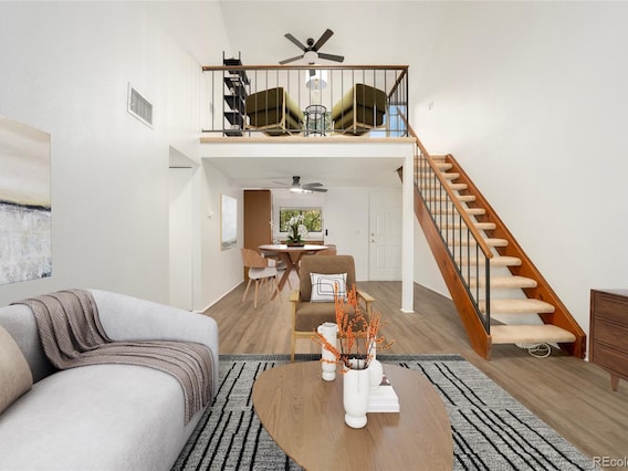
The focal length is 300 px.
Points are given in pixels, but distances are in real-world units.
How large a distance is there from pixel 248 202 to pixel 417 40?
5.22 m

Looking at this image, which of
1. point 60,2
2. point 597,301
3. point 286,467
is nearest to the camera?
point 286,467

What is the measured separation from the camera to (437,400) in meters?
1.38

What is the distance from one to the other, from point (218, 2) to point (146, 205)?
4895mm

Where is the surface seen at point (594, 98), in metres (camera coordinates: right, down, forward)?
(2.56, -1.25, 2.79)

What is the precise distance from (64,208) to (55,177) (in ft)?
0.66

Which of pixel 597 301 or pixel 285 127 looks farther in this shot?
pixel 285 127

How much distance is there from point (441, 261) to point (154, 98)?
371 cm

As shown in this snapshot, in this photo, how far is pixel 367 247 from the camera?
7.41m

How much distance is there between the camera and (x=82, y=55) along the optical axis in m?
2.05

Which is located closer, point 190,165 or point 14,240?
point 14,240

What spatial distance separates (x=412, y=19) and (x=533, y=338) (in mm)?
6398

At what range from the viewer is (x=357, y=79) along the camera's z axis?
7672 millimetres

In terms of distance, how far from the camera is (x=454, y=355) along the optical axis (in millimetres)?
2829

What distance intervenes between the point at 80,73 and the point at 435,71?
6537 mm

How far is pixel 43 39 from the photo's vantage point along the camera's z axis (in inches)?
68.6

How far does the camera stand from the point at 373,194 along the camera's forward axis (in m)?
7.39

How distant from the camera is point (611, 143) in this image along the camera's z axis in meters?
2.62

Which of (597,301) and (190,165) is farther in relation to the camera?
(190,165)

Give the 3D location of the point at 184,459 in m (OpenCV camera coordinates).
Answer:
(-0.66, 1.14, 1.52)

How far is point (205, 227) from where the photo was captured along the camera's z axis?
14.4 feet

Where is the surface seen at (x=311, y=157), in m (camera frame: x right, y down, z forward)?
(-0.04, -1.12, 4.32)

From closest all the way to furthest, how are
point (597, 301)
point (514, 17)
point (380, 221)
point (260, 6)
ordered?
point (597, 301) → point (514, 17) → point (260, 6) → point (380, 221)
